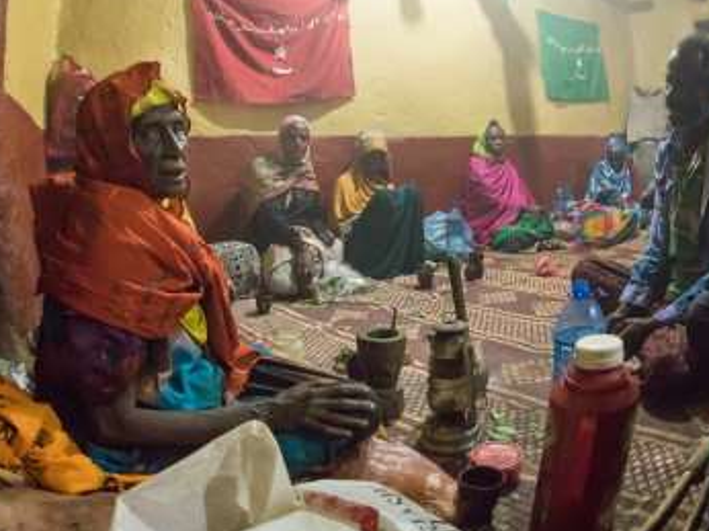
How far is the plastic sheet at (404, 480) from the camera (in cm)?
173.0
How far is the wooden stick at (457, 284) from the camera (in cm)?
210.0
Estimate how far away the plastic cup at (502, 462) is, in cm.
193.2
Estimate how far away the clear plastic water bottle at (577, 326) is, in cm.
236.9
